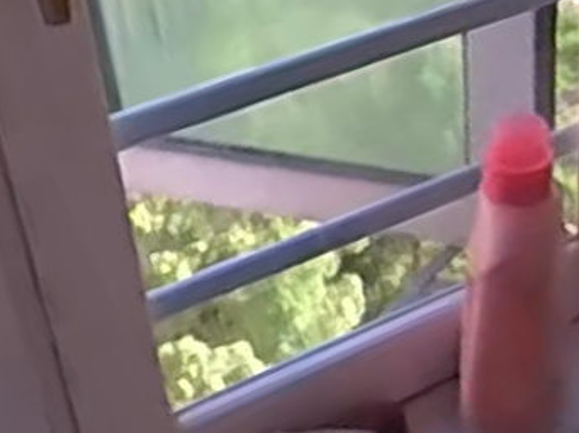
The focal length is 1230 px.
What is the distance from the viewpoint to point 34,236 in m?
0.90

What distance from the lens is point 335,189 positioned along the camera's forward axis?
1.40 meters

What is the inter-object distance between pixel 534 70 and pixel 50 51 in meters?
0.50

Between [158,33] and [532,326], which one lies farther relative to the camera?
[158,33]

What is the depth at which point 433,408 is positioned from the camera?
3.602 ft

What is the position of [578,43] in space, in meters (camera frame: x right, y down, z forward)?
(0.258, -0.155, 1.101)

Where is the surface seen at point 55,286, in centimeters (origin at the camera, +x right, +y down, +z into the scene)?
(-17.5, 5.2, 93.0)

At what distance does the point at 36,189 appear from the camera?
34.72 inches

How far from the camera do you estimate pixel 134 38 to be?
1.42 metres

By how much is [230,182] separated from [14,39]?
69.2cm

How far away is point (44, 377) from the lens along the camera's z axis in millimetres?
955

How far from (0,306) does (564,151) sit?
0.54 meters

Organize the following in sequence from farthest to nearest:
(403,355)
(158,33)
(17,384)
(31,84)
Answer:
(158,33)
(403,355)
(17,384)
(31,84)

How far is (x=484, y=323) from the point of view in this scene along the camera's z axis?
1.00 metres

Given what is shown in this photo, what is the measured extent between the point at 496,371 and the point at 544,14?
0.33m

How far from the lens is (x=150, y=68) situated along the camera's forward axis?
143.5 cm

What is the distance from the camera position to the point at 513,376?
1027mm

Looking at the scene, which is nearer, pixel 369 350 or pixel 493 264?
pixel 493 264

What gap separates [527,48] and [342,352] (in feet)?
1.08

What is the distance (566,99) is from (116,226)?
0.48 m

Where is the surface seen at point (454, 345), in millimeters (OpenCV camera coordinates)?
(146, 114, 1081)

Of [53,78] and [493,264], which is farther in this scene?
[493,264]

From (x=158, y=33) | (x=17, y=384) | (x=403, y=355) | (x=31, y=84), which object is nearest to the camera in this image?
(x=31, y=84)
